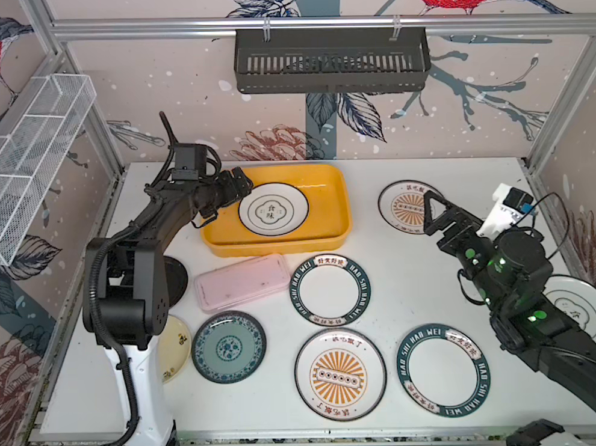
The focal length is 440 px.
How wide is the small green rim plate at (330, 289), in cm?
18.1
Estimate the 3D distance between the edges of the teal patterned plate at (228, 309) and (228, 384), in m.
0.148
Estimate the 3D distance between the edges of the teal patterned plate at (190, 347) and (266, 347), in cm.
15.4
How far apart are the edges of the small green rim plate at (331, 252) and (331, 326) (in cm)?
16.8
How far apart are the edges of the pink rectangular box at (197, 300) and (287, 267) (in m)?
0.207
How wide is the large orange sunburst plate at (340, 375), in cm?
17.8
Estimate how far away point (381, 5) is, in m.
0.944
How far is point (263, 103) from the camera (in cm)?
113.0
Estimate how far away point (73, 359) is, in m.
0.895
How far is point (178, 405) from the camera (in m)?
0.841
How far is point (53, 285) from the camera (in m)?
0.975
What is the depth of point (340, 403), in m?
0.822
